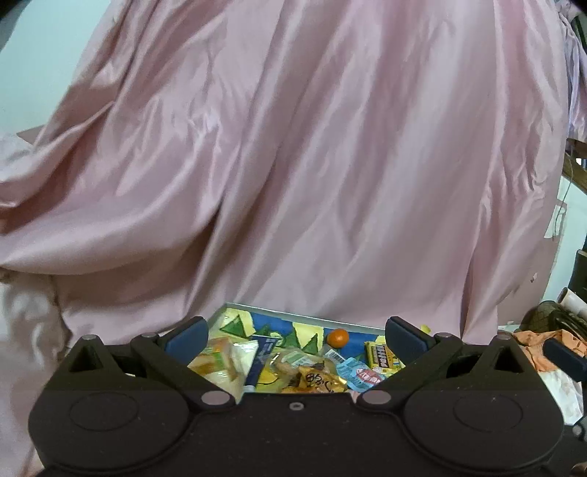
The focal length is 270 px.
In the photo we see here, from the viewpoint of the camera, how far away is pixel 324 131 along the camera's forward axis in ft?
1.376

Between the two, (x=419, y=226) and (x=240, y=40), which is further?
(x=419, y=226)

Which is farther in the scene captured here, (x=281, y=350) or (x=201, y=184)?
(x=281, y=350)

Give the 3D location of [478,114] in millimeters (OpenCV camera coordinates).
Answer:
(337, -256, 376)

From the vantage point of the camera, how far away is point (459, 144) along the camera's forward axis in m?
0.396

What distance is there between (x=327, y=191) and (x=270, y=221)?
105mm

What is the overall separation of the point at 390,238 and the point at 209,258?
0.293 meters

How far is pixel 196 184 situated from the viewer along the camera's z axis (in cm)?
31.0

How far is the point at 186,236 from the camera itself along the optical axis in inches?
11.60

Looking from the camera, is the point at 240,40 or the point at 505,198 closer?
the point at 240,40

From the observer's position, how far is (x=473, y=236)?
0.553 meters

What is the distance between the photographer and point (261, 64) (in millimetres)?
359

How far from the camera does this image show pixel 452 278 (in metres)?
0.562

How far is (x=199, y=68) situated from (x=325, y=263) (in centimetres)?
38.8

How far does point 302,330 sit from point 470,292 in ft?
1.397

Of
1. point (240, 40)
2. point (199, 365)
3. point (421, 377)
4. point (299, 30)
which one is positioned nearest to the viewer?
point (421, 377)

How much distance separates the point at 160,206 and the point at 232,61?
276 mm

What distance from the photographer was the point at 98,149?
30.3cm

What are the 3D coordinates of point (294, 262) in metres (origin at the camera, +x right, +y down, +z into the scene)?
(-0.003, 0.016, 0.458)

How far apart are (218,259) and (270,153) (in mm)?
176

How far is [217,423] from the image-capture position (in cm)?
5.0

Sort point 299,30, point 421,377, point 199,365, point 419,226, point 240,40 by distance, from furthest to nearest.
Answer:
point 419,226, point 240,40, point 299,30, point 199,365, point 421,377

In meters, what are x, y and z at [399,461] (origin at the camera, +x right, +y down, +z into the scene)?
(0.020, 0.040, 0.039)
